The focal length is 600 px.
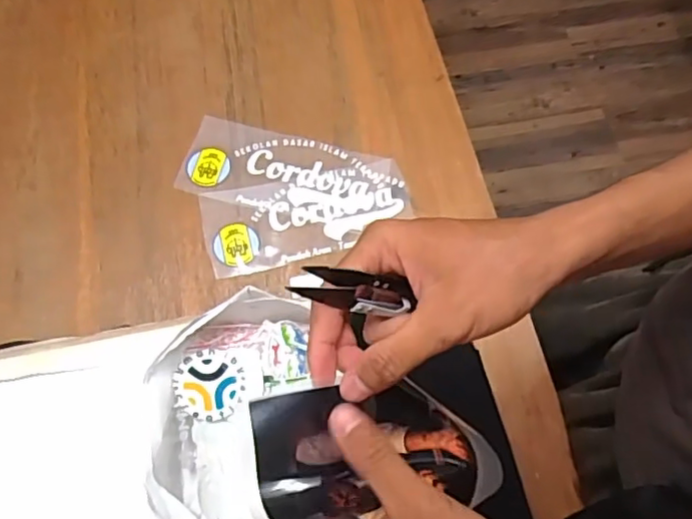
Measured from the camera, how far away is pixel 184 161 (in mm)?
737

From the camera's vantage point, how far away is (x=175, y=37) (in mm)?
816

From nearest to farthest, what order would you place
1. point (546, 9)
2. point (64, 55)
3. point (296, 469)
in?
point (296, 469), point (64, 55), point (546, 9)

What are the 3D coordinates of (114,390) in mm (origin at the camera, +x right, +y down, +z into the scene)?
(-186, 105, 484)

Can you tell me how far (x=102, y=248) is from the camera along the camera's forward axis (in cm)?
69.3

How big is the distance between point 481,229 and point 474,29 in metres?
1.712

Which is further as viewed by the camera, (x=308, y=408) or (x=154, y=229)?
(x=154, y=229)

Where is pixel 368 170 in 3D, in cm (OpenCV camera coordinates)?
(2.7, -11.0, 75.0)

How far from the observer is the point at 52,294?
2.215 ft

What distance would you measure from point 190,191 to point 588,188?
130.6cm

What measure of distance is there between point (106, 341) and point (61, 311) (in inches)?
8.39

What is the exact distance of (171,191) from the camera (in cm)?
72.9

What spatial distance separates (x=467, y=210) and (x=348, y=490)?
19.29 inches

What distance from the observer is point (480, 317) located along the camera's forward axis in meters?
0.286

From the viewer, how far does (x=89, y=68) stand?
2.596ft

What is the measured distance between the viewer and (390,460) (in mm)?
279

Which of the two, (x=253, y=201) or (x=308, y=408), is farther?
(x=253, y=201)

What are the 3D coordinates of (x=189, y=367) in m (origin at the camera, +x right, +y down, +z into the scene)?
(-0.120, 0.082, 0.462)

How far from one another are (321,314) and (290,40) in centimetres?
59.5

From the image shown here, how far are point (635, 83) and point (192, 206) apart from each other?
1.573 m

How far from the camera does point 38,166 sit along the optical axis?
73.1cm

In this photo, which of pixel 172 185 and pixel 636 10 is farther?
pixel 636 10

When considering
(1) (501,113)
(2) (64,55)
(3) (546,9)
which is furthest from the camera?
(3) (546,9)
